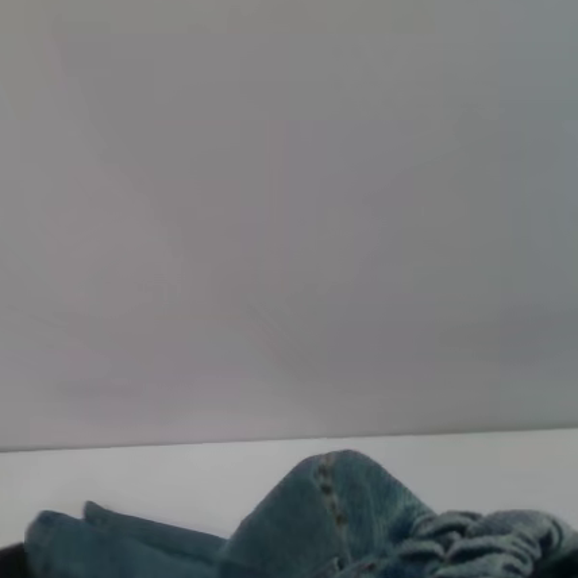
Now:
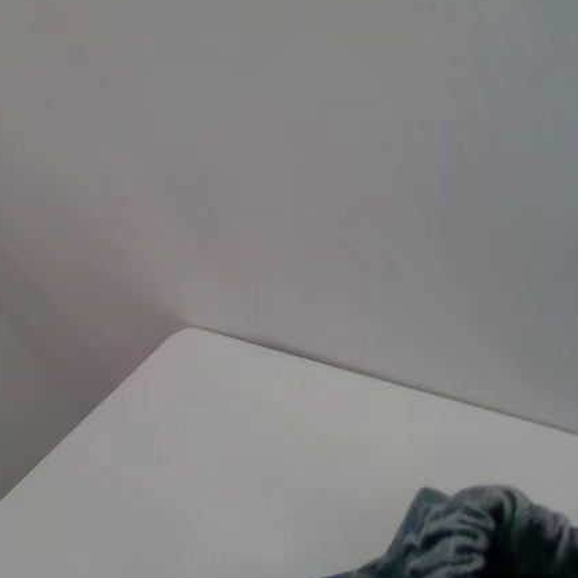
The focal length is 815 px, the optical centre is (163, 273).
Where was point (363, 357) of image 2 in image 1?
[13, 432]
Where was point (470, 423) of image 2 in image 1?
[101, 463]
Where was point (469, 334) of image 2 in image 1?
[71, 379]
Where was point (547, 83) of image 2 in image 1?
[24, 146]
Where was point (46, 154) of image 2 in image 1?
out of view
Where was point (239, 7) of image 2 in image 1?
out of view
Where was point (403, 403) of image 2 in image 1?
[52, 464]
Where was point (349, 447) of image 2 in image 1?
[8, 518]
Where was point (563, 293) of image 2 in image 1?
[111, 319]
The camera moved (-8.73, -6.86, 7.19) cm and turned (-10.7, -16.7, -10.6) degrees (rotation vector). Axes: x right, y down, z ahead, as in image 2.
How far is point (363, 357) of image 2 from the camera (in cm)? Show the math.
In image 1: (13, 432)
Lens distortion: small
Without the rotation = (13, 432) rotated by (10.7, 16.7, 10.6) degrees = (240, 269)
Parallax in x = 240 - 363 = -123 px
Pixels from centre = 240 - 163 = 77 px
Depth = (focal length * move right - pixels from centre * move ahead) / parallax = (815 * (-8.73) - 77 * 7.19) / (-123) = (-7114.95 - 553.63) / (-123) = -7668.58 / (-123) = 62.3 cm
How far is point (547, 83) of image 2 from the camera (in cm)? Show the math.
In image 1: (24, 146)
Lens distortion: small
Without the rotation = (24, 146) rotated by (10.7, 16.7, 10.6) degrees = (304, -19)
Parallax in x = 304 - 547 = -243 px
Pixels from centre = 304 - 163 = 141 px
Depth = (focal length * move right - pixels from centre * move ahead) / parallax = (815 * (-8.73) - 141 * 7.19) / (-243) = (-7114.95 - 1013.79) / (-243) = -8128.74 / (-243) = 33.5 cm
